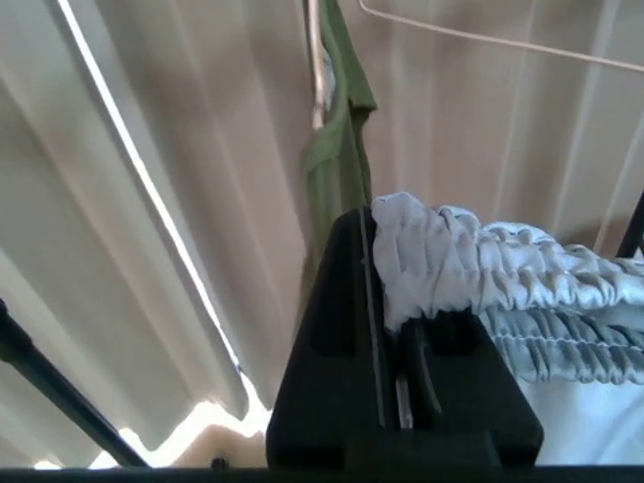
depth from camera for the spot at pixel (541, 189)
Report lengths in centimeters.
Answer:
It's 76.6cm away.
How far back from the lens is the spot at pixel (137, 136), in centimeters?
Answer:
The camera is 51.3cm from the spot at pixel (137, 136).
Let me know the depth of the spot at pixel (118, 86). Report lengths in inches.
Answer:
Roughly 18.7in from the viewpoint.
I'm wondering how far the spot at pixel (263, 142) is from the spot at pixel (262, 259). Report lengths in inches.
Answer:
Around 8.2in, point to point.
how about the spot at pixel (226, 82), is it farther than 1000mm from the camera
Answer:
No
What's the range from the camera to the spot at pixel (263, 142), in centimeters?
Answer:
I'd estimate 57.8cm.
